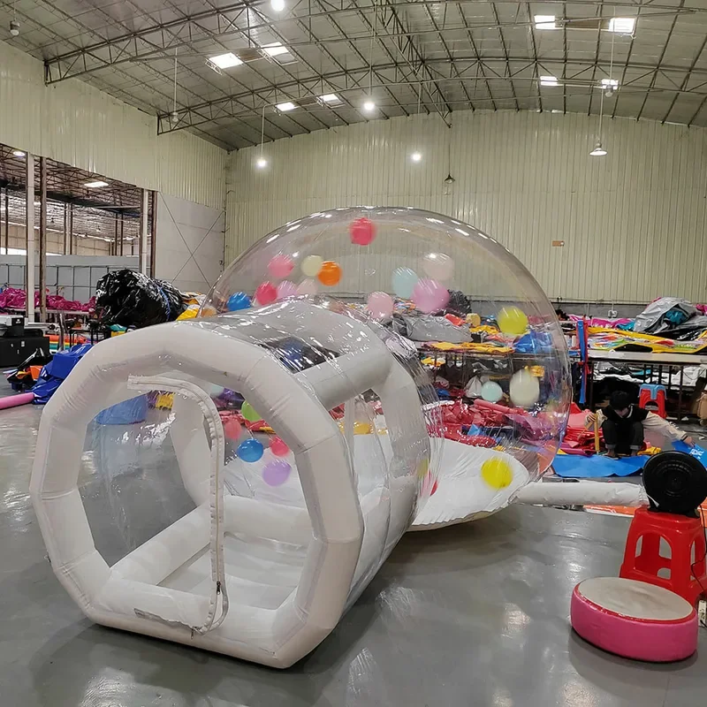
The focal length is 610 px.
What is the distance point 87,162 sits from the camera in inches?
535

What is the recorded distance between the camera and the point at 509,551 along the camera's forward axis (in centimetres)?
336

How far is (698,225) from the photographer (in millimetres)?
15000

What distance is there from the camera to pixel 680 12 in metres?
9.60

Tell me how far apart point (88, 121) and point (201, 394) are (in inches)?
540

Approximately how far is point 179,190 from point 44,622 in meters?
15.6

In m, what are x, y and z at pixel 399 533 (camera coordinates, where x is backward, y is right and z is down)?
(-2.85, 0.21, 0.84)

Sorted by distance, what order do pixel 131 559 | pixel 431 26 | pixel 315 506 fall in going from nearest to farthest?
pixel 315 506, pixel 131 559, pixel 431 26

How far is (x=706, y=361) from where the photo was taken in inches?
278

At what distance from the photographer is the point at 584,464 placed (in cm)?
512

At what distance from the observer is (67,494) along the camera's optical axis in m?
2.41

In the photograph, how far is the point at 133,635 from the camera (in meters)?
2.44

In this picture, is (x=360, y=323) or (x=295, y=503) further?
(x=295, y=503)

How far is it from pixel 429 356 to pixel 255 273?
1.27m

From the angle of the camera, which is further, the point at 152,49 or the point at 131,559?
the point at 152,49

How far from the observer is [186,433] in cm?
333

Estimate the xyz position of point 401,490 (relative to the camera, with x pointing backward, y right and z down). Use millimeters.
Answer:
(-2736, 215, 613)

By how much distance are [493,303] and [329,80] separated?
12.4 meters

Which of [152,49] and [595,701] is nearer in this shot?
[595,701]

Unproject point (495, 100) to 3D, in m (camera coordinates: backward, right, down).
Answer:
(-15.48, 3.58, -6.39)

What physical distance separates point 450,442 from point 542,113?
14026 millimetres

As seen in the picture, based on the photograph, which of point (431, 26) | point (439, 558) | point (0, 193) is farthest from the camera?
point (0, 193)

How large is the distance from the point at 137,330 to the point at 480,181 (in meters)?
15.4
